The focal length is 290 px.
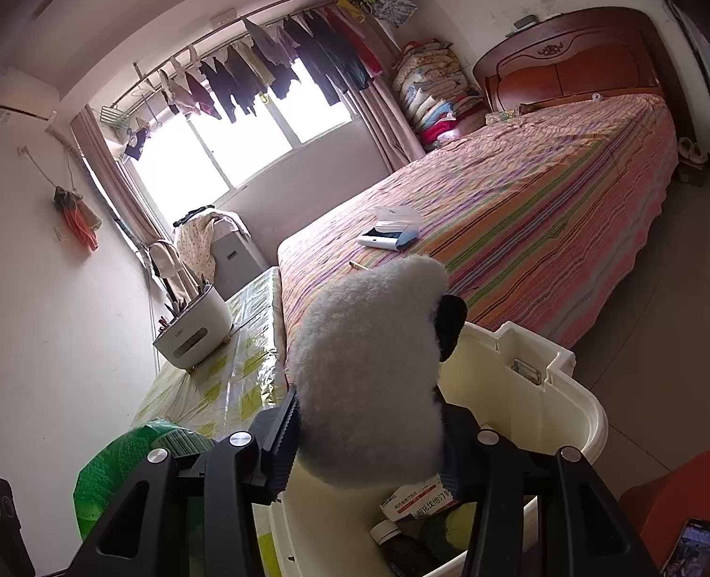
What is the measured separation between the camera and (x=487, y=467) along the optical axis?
61mm

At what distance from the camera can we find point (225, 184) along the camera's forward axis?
2543 millimetres

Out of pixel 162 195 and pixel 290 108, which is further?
pixel 290 108

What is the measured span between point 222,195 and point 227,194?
5.6cm

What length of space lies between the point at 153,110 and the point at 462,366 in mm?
2946

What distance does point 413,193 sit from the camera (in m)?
0.821

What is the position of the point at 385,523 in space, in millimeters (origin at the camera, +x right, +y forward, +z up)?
(32, 245, -260)

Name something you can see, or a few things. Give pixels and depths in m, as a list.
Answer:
- dark bottle (401, 547): 0.210 m
- printed box (421, 501): 0.234 m

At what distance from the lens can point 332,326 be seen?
10.5cm

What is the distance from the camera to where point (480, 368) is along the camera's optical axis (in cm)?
23.2

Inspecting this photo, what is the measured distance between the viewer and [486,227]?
42.1 cm

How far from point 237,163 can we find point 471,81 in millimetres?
2368

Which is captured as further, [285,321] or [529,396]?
[285,321]

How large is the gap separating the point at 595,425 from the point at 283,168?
2.968 meters

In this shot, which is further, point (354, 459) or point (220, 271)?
point (220, 271)

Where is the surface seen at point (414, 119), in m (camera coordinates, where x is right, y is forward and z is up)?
(0.575, 2.499, 1.692)

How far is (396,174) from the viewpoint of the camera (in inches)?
59.75

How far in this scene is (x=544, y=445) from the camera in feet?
0.586
